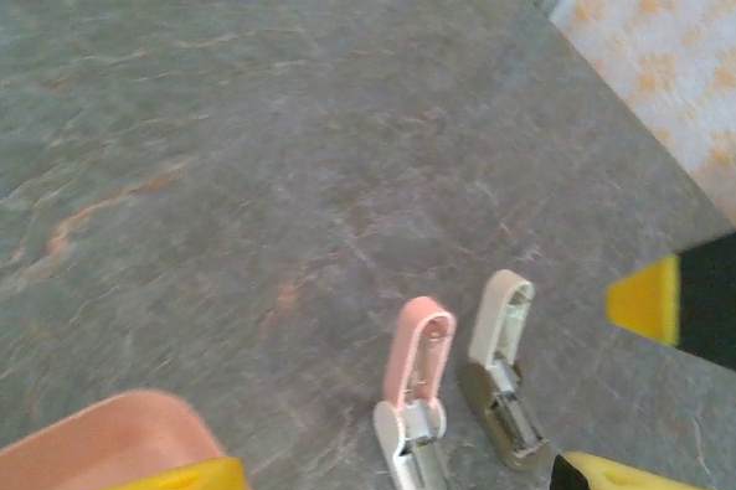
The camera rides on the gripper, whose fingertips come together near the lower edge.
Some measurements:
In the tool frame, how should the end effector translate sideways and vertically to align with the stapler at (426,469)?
Right 14 mm, down 106 mm
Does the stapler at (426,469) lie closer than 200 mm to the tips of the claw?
Yes
